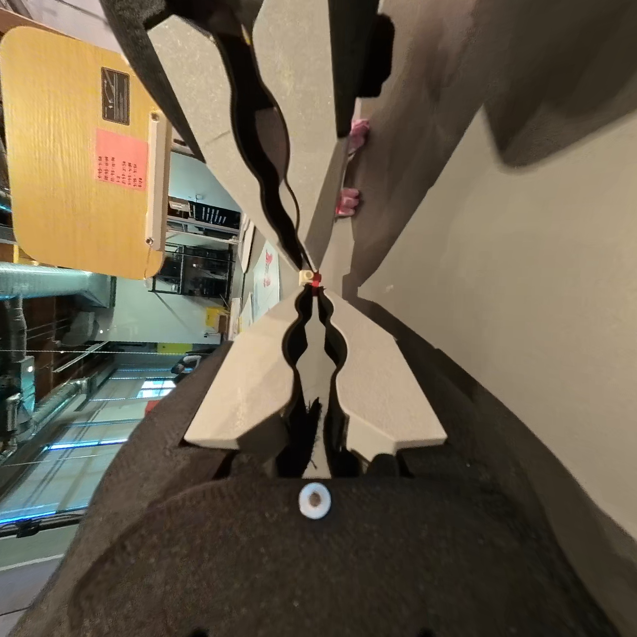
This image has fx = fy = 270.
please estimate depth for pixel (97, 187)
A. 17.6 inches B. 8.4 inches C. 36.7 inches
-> A
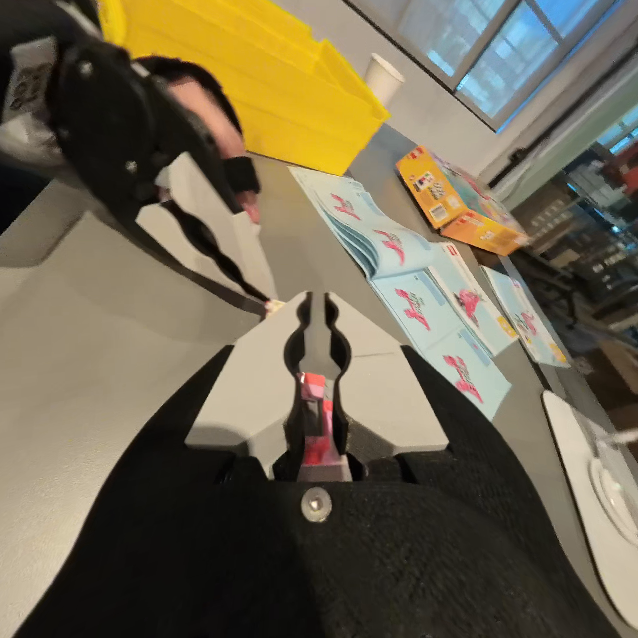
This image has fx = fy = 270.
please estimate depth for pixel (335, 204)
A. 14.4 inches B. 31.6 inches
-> A
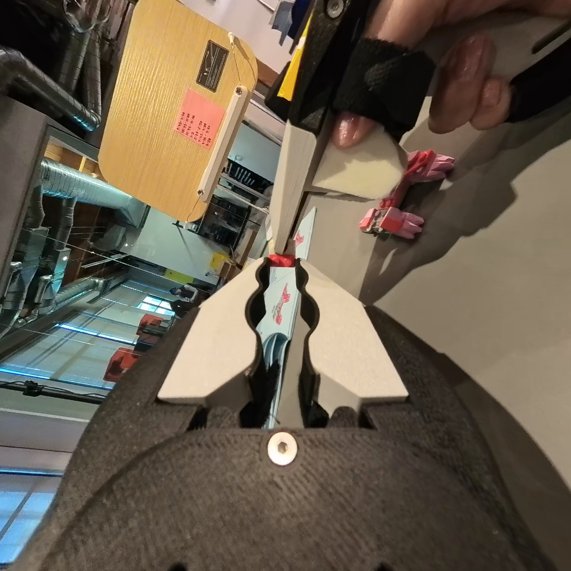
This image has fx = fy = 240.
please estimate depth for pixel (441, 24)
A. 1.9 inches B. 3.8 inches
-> B
